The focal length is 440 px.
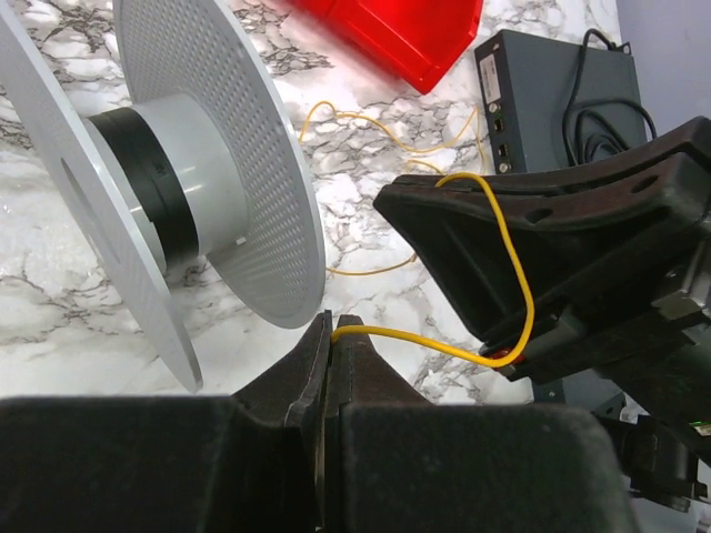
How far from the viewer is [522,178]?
0.561ft

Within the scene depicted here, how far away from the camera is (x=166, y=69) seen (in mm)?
213

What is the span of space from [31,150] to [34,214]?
0.138 ft

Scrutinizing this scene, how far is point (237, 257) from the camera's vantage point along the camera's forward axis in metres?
0.27

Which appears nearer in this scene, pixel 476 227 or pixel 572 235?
pixel 572 235

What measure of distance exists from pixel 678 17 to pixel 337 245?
0.68 m

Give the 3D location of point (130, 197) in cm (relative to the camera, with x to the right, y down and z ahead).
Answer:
(-9.5, -3.1, 17.9)

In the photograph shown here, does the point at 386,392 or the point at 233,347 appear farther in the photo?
the point at 233,347

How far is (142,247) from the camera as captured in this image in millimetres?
129

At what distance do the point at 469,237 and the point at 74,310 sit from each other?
25.8cm

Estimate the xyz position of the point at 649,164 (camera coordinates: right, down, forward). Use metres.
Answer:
(0.090, -0.033, 0.133)

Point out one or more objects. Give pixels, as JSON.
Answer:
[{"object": "thin yellow cable", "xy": [518, 267]}]

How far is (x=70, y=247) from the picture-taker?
0.29 meters

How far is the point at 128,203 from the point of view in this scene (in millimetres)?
179

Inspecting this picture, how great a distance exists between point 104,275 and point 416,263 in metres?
0.27

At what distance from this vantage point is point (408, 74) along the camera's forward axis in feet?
1.34

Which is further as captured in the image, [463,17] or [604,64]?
[604,64]

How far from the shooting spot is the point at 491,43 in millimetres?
483
